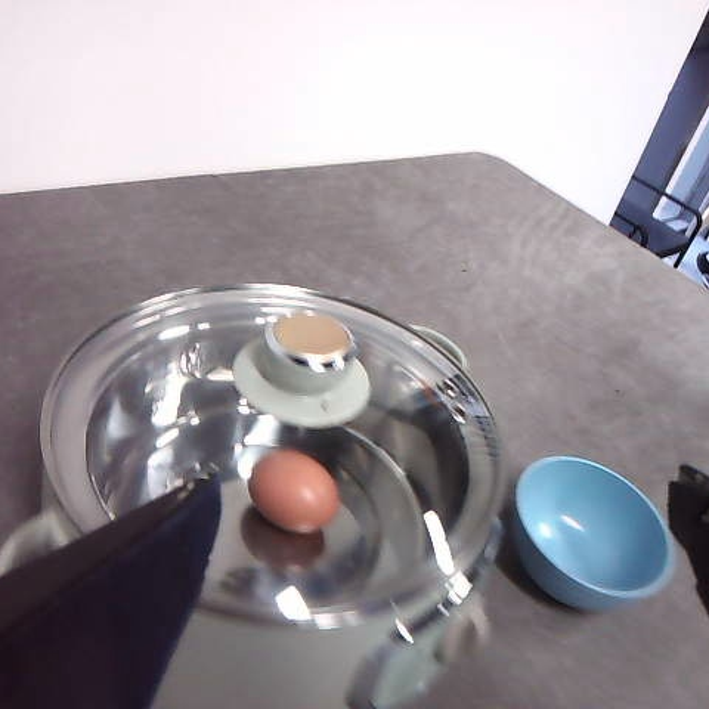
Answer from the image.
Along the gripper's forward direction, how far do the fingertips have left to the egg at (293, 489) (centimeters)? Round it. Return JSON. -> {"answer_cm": 23}
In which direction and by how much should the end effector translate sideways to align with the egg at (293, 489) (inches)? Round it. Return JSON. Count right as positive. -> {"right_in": -4}
